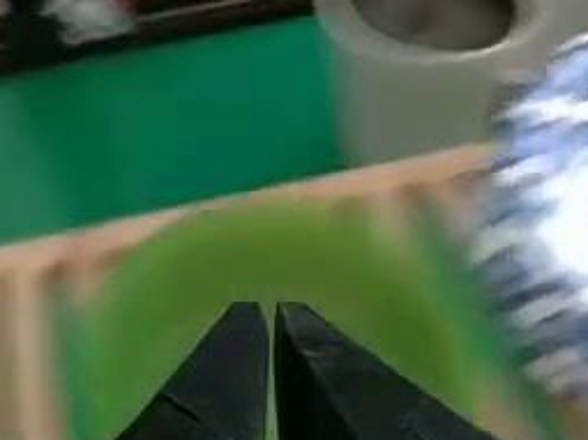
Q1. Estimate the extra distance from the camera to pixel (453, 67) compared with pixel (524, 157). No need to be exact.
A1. 17 cm

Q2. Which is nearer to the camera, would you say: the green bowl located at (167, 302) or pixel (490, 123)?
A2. The green bowl located at (167, 302)

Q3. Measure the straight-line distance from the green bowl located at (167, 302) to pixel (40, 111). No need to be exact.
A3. 46 cm

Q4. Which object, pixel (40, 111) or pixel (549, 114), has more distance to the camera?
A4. Pixel (40, 111)

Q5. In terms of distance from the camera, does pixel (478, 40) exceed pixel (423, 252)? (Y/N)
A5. Y

